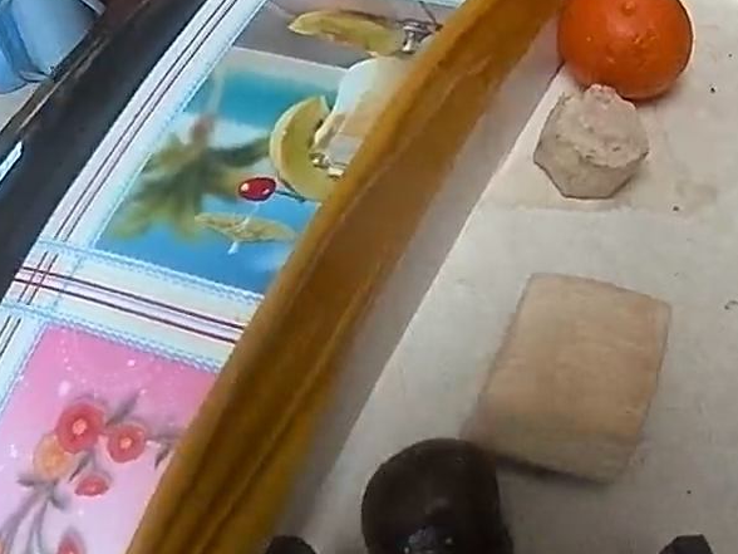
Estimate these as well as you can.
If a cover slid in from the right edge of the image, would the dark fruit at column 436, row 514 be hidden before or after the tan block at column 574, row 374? After
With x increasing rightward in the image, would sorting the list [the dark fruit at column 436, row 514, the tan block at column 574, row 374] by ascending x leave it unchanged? Yes
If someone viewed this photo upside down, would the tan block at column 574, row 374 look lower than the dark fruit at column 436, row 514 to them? Yes
